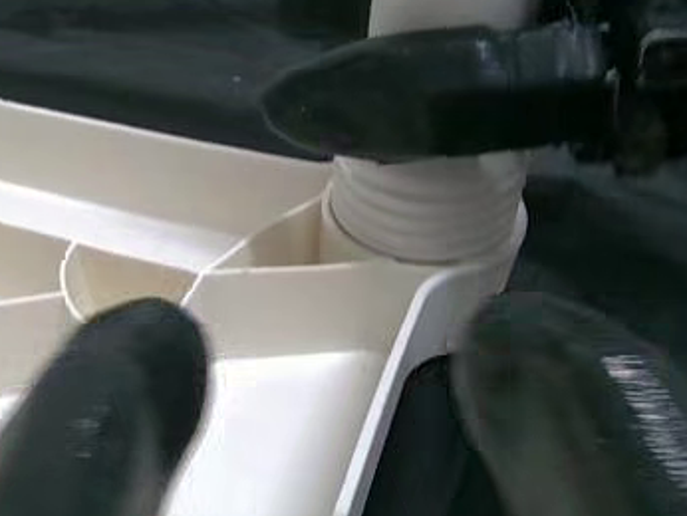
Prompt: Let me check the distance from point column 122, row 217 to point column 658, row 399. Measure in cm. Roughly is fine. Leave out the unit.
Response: 21

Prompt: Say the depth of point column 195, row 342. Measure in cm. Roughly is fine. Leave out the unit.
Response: 10

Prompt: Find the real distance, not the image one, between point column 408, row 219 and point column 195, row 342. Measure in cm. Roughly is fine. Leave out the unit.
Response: 11

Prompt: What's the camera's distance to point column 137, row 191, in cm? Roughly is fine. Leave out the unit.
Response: 25

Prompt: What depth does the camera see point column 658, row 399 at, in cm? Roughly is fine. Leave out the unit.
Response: 7

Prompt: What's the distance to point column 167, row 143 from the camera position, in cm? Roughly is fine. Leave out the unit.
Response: 25

